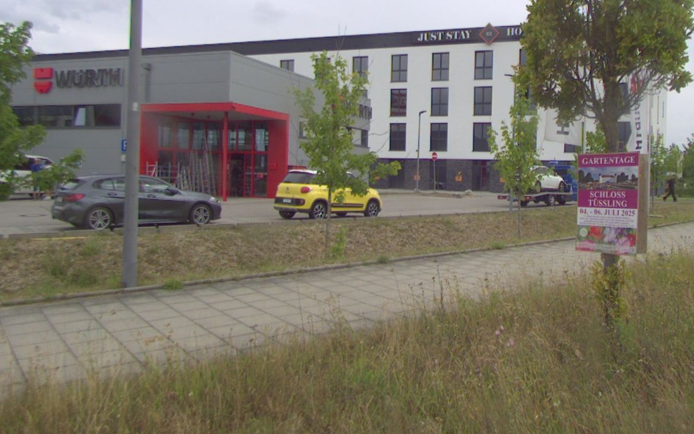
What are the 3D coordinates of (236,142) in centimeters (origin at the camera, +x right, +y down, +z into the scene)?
(-587, -386, 3226)

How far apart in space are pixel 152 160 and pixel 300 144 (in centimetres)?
1819

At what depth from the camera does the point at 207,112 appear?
29250mm

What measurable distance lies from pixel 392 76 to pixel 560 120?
51.7 metres

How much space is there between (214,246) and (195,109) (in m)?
14.4

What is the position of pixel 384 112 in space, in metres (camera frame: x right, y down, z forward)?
(3.67, -9.59, 55.83)

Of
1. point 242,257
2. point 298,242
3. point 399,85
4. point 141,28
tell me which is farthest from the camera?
point 399,85

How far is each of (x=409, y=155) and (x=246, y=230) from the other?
130 feet

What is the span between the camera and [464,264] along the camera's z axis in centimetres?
867

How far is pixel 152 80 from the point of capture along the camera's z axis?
2932 centimetres

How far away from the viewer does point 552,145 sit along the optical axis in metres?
49.3

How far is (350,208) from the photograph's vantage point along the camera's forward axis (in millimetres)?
20427

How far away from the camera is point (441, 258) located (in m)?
9.22

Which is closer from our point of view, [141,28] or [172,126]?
[141,28]

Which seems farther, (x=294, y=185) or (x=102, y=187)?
(x=294, y=185)

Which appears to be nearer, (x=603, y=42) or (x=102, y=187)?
(x=603, y=42)

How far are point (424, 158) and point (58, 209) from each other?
137 ft

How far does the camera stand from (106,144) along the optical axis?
3071cm

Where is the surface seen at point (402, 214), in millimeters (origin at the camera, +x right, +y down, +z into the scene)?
(2046, -75, 21555)

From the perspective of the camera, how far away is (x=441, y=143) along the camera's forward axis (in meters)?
54.0

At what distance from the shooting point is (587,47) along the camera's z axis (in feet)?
15.4

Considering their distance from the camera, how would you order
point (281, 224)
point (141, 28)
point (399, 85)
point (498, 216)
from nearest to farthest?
1. point (141, 28)
2. point (281, 224)
3. point (498, 216)
4. point (399, 85)

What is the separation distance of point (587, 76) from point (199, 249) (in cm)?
1154
